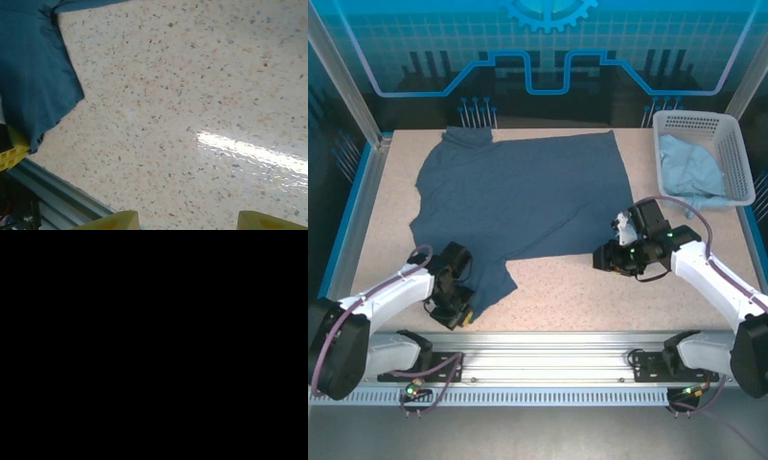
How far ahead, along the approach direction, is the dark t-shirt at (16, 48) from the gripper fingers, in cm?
Something like 28.3cm.
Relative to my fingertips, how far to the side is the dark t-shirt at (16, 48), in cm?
I'd say 20.7cm left.
